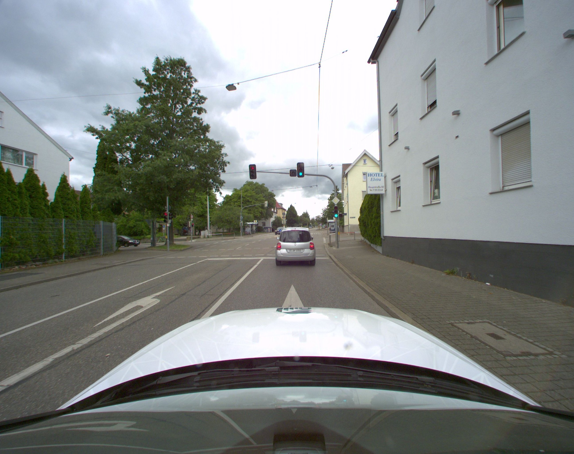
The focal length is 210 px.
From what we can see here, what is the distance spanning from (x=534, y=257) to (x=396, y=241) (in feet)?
16.7

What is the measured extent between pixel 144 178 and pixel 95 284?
10573mm

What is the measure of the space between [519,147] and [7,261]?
1679cm

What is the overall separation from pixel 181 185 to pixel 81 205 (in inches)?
425

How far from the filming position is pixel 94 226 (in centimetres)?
1278

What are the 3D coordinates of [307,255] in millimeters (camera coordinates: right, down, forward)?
(656, 1127, 8301)

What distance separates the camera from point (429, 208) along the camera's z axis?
22.8 feet

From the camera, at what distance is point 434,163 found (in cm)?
699

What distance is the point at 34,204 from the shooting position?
9717 millimetres

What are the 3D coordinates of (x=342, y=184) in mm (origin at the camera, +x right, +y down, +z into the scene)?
(10253, -8044, 42493)

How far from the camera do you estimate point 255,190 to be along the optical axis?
6182 cm

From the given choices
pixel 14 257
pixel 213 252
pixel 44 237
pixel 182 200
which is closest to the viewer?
pixel 14 257

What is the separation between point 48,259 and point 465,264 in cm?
1704

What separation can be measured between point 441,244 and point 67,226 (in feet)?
55.0

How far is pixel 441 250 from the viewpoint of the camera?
6.46 metres

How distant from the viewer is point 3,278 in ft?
24.3

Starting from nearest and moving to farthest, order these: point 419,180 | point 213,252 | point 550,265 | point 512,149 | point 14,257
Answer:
point 550,265, point 512,149, point 419,180, point 14,257, point 213,252

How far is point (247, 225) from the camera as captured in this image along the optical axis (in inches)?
1777

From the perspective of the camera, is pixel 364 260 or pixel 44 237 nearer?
pixel 364 260

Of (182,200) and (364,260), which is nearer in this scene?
(364,260)

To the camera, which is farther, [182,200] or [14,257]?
[182,200]

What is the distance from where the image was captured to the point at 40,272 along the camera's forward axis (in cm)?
833

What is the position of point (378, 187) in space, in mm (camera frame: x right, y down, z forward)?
(3958, -1701, 9702)
